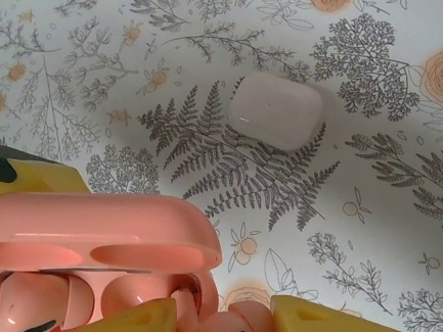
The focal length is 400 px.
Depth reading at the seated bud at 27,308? about 89 mm
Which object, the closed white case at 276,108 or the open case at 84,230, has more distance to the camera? the closed white case
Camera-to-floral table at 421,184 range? about 231 mm
